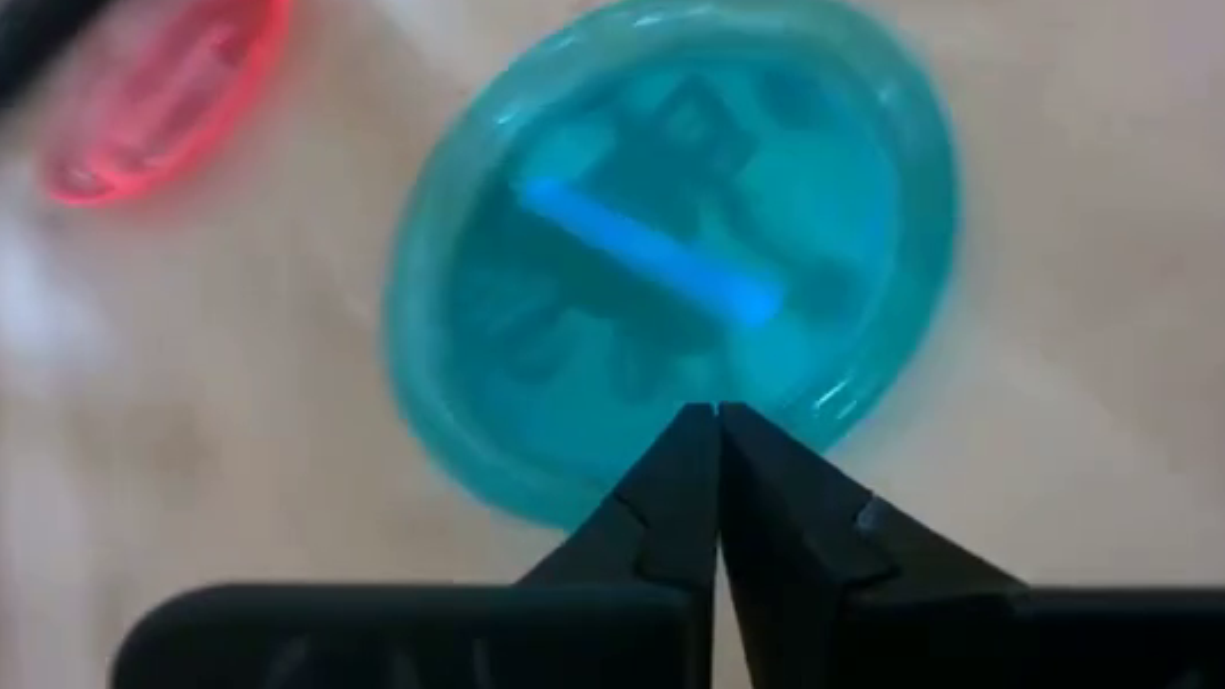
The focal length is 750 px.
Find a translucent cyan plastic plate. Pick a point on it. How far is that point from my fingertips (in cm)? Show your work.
Where the fingertips would meet: at (712, 433), depth ~ 10.9 cm
Translucent cyan plastic plate: at (674, 234), depth ~ 19.7 cm
Ahead = object depth - fingertip depth = 19.7 - 10.9 = 8.8 cm
Right of the fingertips ~ -0.2 cm
Down from the fingertips ~ -3.8 cm
Total distance = sqrt(ahead**2 + right**2 + down**2) = sqrt(8.8**2 + (-0.2)**2 + (-3.8)**2) = 9.6 cm
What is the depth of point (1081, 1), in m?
0.180
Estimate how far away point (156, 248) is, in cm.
30.5
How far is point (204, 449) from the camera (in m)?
0.242
